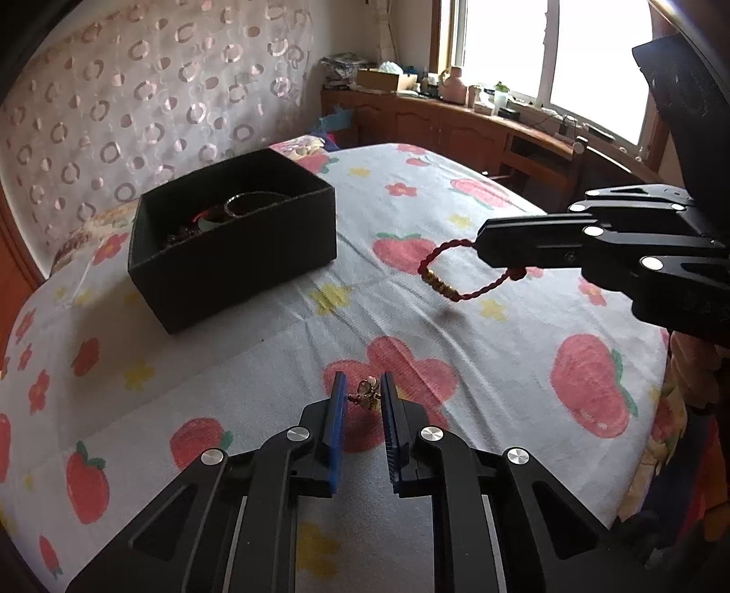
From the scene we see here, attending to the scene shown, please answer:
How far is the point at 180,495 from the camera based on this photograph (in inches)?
1.90

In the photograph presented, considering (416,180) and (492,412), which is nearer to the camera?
(492,412)

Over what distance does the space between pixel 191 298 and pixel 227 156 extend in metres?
2.014

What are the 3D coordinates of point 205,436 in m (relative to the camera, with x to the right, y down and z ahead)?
(-0.077, 0.061, 0.111)

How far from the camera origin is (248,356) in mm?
142

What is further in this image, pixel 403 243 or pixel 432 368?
pixel 403 243

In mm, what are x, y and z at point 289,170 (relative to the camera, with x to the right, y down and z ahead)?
(-58, -108, 193)

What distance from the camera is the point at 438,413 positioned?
0.124 meters

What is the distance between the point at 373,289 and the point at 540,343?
11.4 centimetres

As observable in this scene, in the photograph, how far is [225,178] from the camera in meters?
0.208

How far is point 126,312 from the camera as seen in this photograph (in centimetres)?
15.8

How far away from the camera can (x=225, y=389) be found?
0.421ft

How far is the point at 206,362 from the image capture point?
0.451 feet

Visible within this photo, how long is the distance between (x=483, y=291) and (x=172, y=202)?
25.9cm

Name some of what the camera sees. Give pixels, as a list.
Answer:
- window (506, 49)
- bracelet (447, 289)

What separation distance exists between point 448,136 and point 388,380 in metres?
1.455

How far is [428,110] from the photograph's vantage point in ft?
3.826

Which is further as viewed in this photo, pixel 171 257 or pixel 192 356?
pixel 192 356
